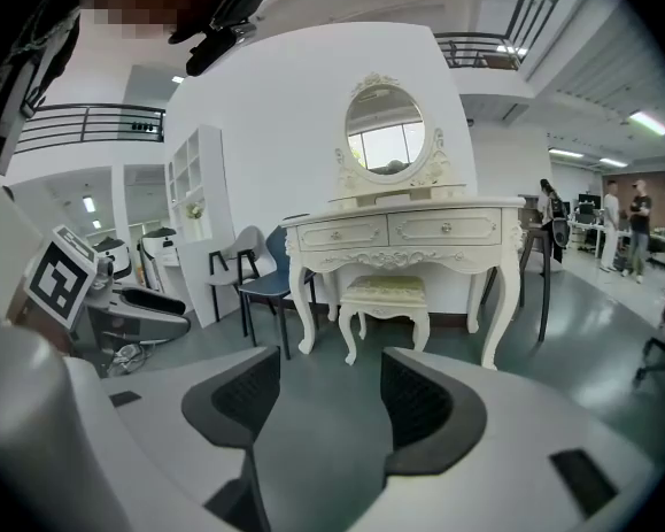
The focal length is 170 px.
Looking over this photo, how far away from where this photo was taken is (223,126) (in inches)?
45.22

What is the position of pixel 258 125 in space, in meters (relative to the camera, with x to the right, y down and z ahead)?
(-0.549, -1.044, 1.012)

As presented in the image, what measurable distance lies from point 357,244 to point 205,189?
137.3 cm

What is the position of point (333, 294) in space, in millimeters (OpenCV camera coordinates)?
(8, 191, 1137)

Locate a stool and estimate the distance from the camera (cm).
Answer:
(385, 293), 62.7 cm

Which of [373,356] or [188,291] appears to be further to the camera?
[188,291]

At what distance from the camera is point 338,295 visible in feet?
3.846

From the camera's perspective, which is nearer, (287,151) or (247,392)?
(247,392)

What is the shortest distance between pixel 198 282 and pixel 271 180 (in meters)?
0.969

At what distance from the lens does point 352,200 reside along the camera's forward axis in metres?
0.822

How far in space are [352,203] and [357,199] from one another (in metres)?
0.036

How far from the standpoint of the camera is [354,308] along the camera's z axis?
0.667 metres

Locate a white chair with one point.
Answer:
(241,247)

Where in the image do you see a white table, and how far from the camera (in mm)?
(402, 230), 528 mm

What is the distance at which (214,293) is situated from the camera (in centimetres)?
124.6

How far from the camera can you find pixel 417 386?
0.070m

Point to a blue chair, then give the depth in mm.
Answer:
(270, 286), 901 mm

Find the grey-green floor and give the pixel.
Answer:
(569, 310)

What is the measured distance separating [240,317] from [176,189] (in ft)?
5.045

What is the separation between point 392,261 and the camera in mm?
576

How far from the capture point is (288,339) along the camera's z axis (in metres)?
1.022

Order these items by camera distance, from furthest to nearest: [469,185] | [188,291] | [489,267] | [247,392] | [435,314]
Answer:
[188,291], [435,314], [469,185], [489,267], [247,392]
